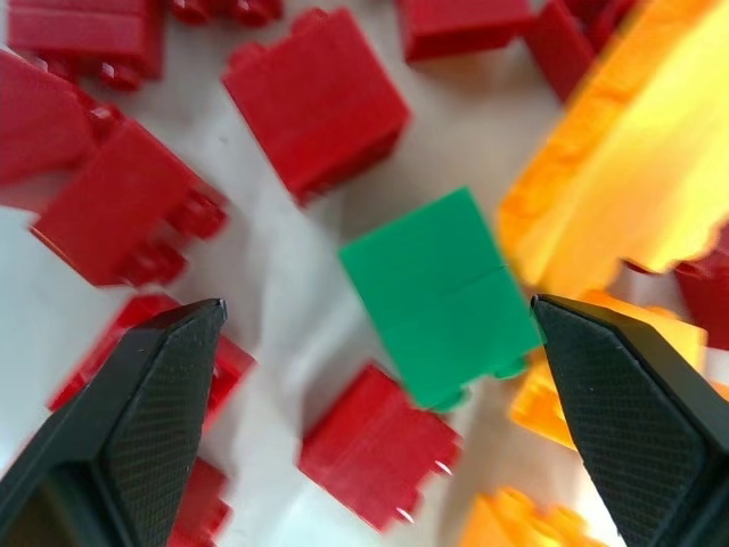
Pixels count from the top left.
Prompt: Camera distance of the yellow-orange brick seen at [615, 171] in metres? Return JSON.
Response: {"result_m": 0.087}

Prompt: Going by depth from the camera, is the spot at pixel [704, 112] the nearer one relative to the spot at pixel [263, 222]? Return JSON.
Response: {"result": true}

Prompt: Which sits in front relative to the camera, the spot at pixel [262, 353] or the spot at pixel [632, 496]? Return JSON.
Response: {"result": "spot at pixel [632, 496]"}

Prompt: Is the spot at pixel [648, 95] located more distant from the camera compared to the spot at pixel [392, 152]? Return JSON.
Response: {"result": false}

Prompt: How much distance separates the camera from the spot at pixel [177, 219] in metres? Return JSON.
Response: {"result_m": 0.101}

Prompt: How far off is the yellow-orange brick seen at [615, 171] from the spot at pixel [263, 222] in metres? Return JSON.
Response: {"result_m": 0.082}

